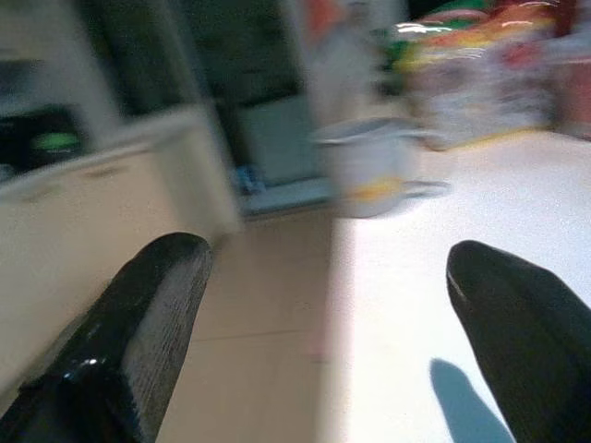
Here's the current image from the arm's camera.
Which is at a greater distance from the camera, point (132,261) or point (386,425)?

Point (386,425)

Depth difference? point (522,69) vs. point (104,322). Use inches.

~14 inches

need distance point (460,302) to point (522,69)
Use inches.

~17 inches

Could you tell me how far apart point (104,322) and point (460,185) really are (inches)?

~14 inches

